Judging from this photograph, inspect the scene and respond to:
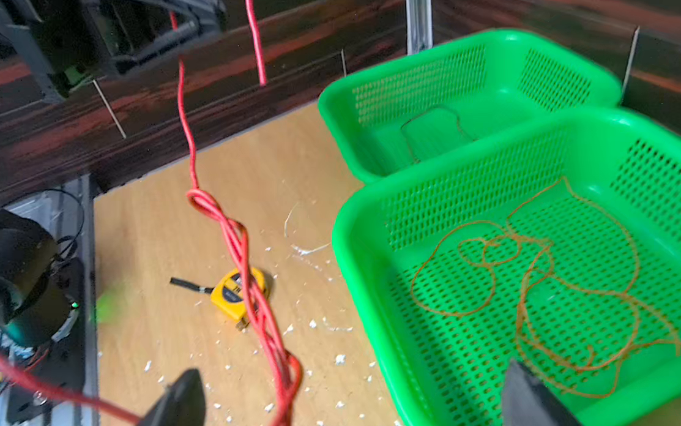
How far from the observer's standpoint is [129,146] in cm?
77.0

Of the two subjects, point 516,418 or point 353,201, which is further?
point 353,201

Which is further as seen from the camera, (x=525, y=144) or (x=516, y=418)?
(x=525, y=144)

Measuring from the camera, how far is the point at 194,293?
53.7cm

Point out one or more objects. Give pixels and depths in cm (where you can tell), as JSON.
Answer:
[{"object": "table", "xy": [165, 328], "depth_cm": 50.9}, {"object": "thin dark cable", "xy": [437, 106]}]

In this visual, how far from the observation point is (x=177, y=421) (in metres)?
0.090

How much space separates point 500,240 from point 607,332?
131 mm

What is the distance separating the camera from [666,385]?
0.284 metres

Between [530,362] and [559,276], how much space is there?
100mm

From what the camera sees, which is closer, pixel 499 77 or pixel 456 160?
pixel 456 160

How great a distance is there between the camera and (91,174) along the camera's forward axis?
2.517 ft

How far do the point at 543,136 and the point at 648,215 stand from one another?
0.136 metres

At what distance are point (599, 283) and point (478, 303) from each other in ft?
0.408

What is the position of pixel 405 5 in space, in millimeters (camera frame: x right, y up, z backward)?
(148, 441, -876)

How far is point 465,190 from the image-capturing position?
47.8cm

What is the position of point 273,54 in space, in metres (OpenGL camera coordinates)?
(-0.135, 0.302, -0.799)

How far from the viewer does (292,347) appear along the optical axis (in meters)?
0.464

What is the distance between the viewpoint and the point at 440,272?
0.476m
